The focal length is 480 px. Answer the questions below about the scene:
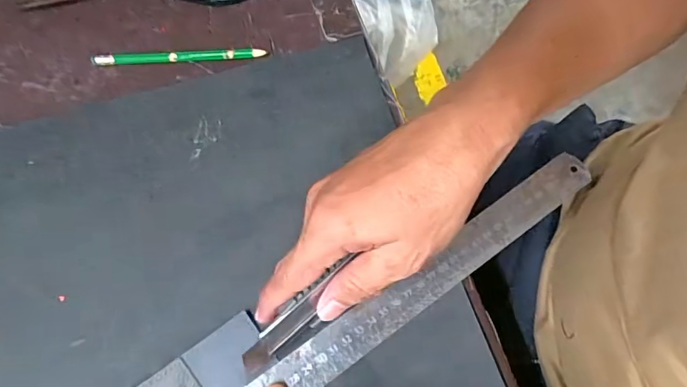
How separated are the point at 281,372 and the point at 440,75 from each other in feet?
3.670

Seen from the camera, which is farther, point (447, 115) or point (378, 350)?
point (378, 350)

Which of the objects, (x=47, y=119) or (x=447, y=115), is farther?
(x=47, y=119)

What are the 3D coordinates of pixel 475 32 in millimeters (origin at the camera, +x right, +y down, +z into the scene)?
(366, -446, 1340)

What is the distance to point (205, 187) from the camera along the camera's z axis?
349 mm

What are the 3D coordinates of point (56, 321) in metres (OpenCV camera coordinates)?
(-0.187, 0.083, 0.314)

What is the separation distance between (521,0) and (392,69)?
56.3cm

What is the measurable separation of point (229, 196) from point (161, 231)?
0.053 metres

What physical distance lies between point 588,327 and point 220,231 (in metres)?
0.250

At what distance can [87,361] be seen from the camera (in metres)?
0.303

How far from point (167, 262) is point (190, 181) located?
0.200 ft

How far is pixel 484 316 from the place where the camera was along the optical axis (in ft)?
1.043

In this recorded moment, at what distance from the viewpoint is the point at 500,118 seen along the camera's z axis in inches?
9.69

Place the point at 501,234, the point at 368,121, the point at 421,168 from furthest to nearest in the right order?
the point at 368,121
the point at 501,234
the point at 421,168

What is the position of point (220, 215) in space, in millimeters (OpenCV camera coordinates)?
(-87, 16, 342)

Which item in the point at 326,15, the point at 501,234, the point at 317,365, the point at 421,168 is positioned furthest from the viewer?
the point at 326,15

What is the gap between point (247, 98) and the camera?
1.219 feet

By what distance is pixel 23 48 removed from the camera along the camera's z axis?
1.320ft

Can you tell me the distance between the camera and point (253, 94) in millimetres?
373

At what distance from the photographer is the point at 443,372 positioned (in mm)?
306

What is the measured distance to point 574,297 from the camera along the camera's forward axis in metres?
0.322

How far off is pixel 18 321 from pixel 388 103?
0.297m
